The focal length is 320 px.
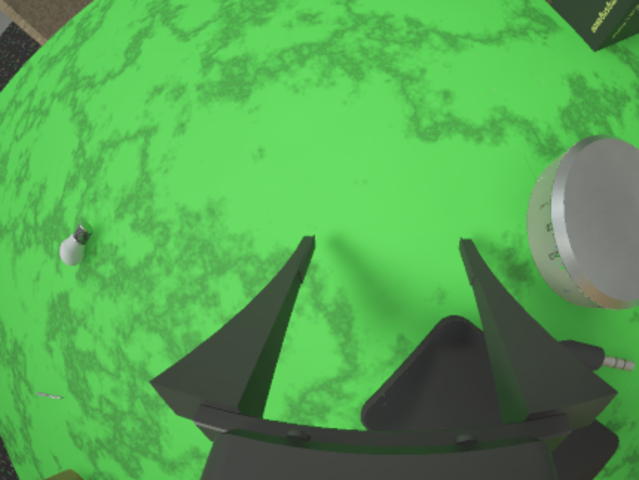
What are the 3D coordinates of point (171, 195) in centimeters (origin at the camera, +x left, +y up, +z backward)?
(9.0, 2.5, -17.9)

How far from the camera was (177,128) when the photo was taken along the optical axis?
186mm

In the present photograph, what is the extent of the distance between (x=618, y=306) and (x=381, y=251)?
0.381 ft

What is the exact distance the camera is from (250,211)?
6.54 inches

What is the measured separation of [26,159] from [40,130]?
35 mm

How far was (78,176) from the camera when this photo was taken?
8.03 inches

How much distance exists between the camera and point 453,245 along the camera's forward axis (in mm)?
142

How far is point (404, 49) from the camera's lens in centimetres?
16.1

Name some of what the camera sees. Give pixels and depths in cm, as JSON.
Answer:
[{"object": "phone", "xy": [468, 399], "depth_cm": 12.4}, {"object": "plug", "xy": [596, 355], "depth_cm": 10.7}, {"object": "bulb", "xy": [76, 244], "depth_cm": 17.7}, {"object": "can", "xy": [602, 225], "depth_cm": 9.6}]

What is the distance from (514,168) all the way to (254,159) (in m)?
0.14

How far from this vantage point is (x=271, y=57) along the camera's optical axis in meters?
0.18

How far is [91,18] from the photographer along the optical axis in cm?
25.1

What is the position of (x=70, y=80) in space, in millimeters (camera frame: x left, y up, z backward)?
(267, 149, -233)

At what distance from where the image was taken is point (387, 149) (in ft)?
0.51
